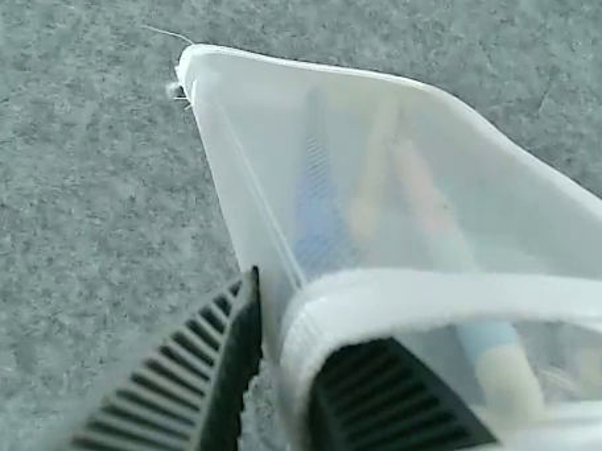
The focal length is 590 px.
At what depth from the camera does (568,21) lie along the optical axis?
11.77 inches

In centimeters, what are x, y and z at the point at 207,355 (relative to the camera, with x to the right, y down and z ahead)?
(-1.6, 2.2, 10.2)

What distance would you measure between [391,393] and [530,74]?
0.808 feet

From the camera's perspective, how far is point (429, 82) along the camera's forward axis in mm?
289

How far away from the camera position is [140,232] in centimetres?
26.1

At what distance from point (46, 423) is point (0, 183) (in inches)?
4.00

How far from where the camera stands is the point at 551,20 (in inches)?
11.75

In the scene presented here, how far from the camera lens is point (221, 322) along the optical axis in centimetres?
11.3

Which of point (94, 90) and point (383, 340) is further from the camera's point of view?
point (94, 90)

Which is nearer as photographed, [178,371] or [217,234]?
[178,371]

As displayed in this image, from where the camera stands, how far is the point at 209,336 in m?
0.107

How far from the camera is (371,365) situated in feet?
0.324

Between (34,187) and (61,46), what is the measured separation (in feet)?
0.215

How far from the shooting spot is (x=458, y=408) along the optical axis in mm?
87

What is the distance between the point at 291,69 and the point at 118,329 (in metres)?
0.140

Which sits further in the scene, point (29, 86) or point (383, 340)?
point (29, 86)

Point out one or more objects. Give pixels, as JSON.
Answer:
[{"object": "translucent white pouch", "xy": [434, 193]}]

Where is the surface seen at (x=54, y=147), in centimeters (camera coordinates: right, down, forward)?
(-10.7, -3.4, 26.4)
